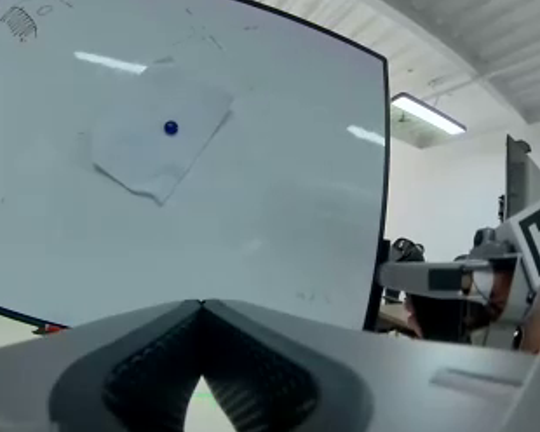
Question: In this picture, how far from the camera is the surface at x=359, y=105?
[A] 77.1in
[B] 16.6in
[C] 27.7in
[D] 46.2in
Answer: C

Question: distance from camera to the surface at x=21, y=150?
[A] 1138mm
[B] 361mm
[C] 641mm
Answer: B

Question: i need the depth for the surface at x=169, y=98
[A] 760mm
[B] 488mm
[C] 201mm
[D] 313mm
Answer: B

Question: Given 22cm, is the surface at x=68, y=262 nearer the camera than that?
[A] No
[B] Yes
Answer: A

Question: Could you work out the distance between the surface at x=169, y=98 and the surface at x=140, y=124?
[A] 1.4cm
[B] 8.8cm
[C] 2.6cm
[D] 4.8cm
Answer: B

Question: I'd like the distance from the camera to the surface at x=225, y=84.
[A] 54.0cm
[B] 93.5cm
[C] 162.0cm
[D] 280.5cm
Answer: A

